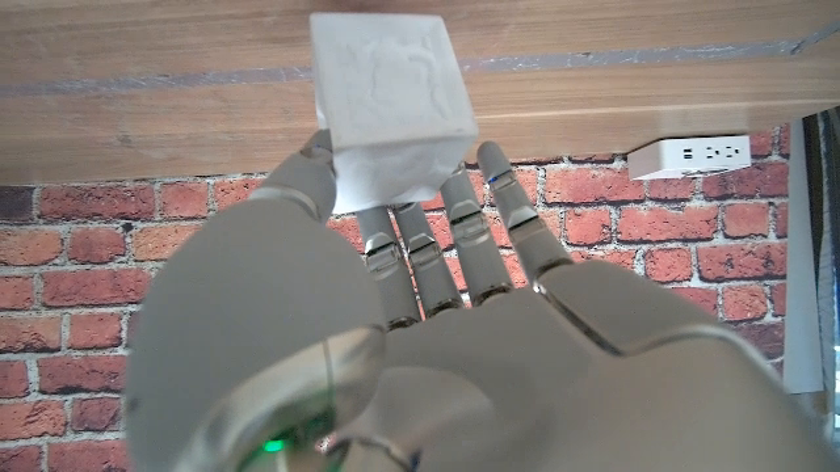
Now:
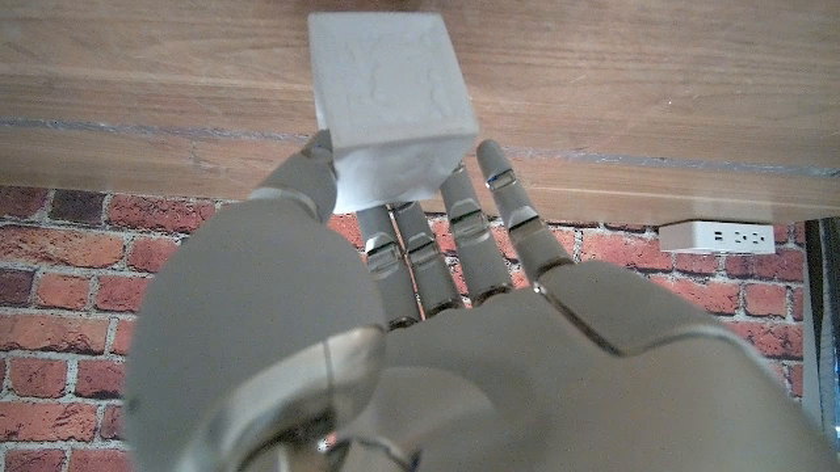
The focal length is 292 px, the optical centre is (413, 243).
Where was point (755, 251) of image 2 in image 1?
[729, 165]
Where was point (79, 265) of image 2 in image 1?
[18, 264]
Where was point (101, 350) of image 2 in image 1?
[58, 347]
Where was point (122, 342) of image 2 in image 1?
[78, 337]
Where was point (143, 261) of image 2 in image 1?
[85, 253]
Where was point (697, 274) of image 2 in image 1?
[672, 201]
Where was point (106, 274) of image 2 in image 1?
[49, 270]
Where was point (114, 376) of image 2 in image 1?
[76, 371]
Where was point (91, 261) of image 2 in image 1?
[30, 259]
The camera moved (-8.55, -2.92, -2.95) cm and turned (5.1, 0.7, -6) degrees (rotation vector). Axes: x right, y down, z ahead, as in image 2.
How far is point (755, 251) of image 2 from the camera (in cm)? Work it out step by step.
Same point in image 1: (729, 165)
Lens distortion: small
Corrected for the turn = (729, 165) rotated by (-5.1, -0.7, 6) degrees = (722, 225)
Disparity in x = 722 − 755 = -33 px
Pixels from centre = 722 − 413 = 309 px
Depth = (focal length × move right − pixels from centre × move ahead) ÷ disparity = (292 × (-8.55) − 309 × (-2.95)) ÷ (-33) = (-2496.6 − (-911.55)) ÷ (-33) = -1585.05 ÷ (-33) = 48.0 cm
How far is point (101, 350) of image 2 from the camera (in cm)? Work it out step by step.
Same point in image 1: (58, 347)
Lens distortion: small, but non-square pixels can throw off triangulation
Depth by eye ≈ 50.4 cm
